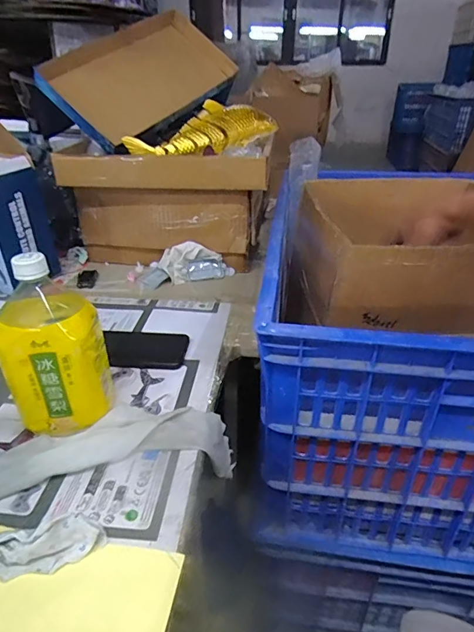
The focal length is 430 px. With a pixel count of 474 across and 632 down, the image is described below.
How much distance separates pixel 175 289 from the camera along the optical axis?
0.802m

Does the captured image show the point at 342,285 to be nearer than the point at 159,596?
No

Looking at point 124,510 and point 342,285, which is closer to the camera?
point 124,510

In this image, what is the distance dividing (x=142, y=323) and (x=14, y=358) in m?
0.276

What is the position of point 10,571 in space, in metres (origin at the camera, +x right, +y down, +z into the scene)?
(-0.184, 0.208, 0.346)

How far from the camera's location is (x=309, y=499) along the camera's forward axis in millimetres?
679

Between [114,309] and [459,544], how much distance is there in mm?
686

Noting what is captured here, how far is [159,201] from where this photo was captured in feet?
2.640

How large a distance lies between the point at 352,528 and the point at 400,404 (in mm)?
286

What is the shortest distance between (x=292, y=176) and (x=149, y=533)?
849mm

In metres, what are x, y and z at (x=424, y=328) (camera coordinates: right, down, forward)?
(0.262, 0.018, 0.597)

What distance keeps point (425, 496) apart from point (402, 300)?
301mm

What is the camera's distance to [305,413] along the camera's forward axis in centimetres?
57.5

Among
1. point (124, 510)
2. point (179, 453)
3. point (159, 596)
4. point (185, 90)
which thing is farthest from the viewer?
point (185, 90)

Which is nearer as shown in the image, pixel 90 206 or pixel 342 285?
pixel 342 285

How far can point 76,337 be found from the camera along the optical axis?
0.424m

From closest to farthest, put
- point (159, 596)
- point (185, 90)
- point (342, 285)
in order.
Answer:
point (159, 596), point (342, 285), point (185, 90)

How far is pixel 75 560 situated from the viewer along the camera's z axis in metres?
0.356

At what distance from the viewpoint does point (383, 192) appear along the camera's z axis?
0.773 m

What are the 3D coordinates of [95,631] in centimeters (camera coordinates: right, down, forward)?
(-10.5, 23.3, 31.6)

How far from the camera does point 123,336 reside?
63.9 cm

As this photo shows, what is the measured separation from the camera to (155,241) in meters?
0.844

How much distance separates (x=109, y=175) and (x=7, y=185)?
16.3 centimetres
